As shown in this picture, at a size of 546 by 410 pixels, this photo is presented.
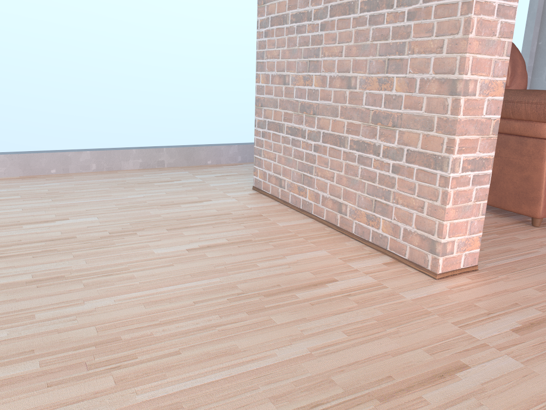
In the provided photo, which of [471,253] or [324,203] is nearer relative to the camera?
[471,253]

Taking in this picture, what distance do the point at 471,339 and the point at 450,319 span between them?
106 millimetres

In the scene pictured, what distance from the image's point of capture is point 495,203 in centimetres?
237

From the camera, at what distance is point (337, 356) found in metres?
1.13

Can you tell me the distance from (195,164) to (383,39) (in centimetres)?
200

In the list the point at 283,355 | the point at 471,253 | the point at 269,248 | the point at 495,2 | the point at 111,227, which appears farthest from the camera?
the point at 111,227

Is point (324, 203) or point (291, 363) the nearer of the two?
point (291, 363)

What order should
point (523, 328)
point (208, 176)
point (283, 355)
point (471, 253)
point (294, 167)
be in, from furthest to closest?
point (208, 176) > point (294, 167) > point (471, 253) > point (523, 328) > point (283, 355)

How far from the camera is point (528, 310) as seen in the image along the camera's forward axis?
1.40 m

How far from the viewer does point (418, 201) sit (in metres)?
1.64

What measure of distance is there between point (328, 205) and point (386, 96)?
59 cm

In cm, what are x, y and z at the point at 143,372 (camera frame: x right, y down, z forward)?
(-29, 37, 105)

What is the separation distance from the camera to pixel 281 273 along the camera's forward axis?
161 centimetres

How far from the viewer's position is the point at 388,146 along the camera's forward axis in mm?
1747

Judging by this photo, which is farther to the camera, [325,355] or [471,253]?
[471,253]

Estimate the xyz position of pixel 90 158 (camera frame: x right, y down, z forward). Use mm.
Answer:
(-1193, -305, 3088)

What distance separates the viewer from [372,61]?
178 centimetres

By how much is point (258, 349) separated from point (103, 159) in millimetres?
2349

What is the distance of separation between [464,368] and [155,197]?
1837 millimetres

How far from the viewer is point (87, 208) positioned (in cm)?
228

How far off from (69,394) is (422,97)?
133 centimetres

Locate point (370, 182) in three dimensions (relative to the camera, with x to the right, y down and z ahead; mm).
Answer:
(384, -87, 1854)

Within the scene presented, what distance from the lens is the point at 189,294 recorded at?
56.3 inches
